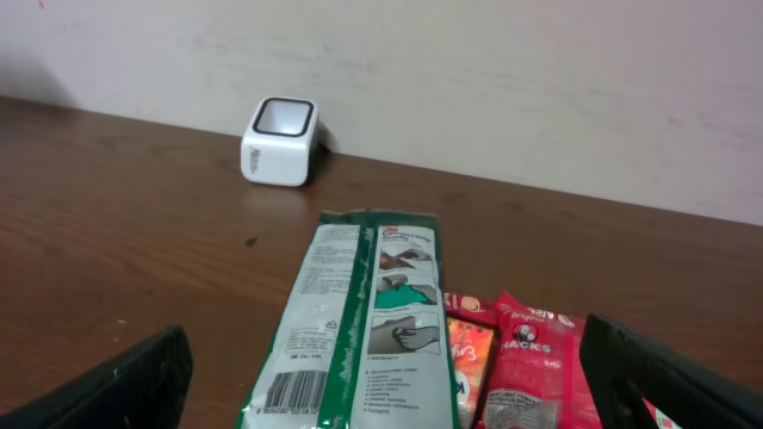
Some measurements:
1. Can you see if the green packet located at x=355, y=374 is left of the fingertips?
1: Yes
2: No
1
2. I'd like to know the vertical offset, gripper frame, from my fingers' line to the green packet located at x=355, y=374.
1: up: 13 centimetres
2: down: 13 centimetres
2
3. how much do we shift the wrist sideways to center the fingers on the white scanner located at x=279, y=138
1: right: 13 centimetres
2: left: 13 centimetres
2
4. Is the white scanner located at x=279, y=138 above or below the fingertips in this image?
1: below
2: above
2
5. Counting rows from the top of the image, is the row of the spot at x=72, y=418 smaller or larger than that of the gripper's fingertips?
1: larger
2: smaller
1
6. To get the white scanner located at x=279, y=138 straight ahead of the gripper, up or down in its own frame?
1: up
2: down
2
